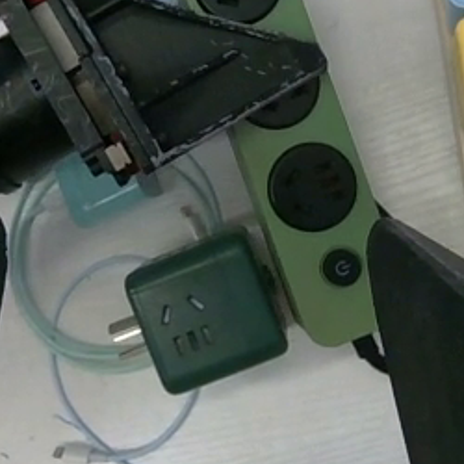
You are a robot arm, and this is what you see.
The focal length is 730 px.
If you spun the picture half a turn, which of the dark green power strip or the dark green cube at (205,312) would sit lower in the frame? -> the dark green power strip
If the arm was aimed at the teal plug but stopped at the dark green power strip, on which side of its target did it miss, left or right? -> right
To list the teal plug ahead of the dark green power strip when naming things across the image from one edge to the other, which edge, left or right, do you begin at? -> left
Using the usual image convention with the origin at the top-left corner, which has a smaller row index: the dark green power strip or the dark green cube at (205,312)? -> the dark green power strip
